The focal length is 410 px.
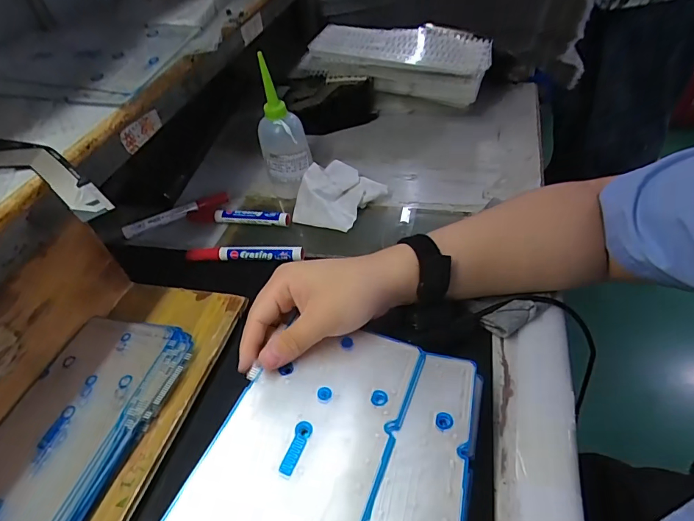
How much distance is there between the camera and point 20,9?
1.692 ft

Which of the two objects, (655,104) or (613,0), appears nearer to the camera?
(613,0)

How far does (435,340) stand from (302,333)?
4.93 inches

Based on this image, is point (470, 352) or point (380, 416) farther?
point (470, 352)

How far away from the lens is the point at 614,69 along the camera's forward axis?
1131 mm

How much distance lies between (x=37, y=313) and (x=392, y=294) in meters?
0.323

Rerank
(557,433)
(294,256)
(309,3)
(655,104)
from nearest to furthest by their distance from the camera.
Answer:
(557,433), (294,256), (309,3), (655,104)

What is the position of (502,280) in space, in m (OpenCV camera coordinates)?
(0.145, 0.018, 0.386)

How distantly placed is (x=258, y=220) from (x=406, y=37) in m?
0.393

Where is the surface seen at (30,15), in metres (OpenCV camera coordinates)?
(-0.405, -0.313, 0.526)

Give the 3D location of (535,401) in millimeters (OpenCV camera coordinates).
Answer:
(154, 115, 340)

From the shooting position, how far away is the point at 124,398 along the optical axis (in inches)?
13.59

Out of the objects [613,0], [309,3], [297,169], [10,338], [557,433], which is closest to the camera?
[557,433]

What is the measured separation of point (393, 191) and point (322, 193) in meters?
0.098

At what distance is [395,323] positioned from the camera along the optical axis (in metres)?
0.366

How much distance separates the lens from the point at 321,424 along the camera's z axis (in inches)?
11.43

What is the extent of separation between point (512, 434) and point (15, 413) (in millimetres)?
420

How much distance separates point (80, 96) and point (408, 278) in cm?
31.9

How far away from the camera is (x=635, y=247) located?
1.090 ft

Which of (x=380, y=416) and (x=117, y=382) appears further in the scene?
(x=117, y=382)

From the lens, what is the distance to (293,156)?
1.728ft

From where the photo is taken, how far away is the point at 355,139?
2.275 feet

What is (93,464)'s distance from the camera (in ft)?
1.015
